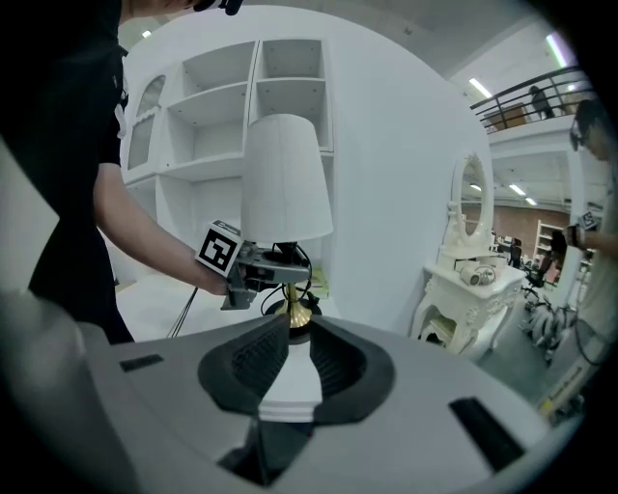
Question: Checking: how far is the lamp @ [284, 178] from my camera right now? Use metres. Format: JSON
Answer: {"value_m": 0.182}

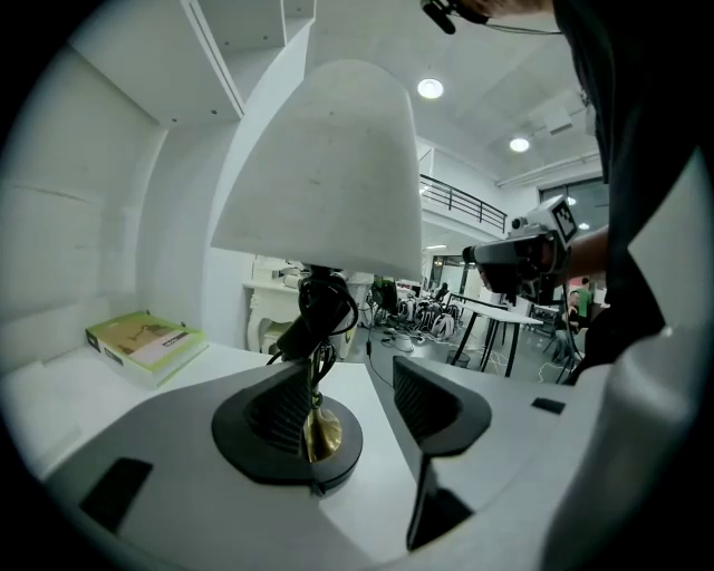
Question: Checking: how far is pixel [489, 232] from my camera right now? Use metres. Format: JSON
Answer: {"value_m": 4.484}

